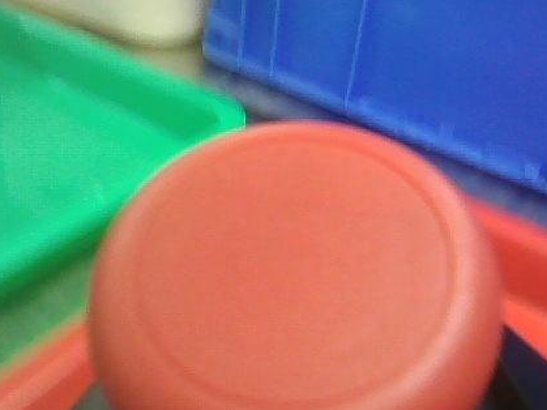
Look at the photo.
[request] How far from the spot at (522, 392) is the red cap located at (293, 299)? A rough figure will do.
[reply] 32 mm.
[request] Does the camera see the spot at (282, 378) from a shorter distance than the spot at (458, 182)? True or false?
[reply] True.
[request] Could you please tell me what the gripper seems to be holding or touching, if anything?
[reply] Apparently a round red object
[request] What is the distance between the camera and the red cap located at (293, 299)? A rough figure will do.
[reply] 72 mm.
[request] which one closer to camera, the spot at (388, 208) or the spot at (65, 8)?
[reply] The spot at (388, 208).
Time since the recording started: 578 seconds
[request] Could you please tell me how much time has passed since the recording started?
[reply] 578 seconds
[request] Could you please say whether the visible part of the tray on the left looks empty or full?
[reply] The visible part of the tray looks empty.
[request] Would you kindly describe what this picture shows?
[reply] A large, round, smooth red object fills the foreground, with a green tray on the left, a blue plastic container at the upper right and more red plastic behind it.
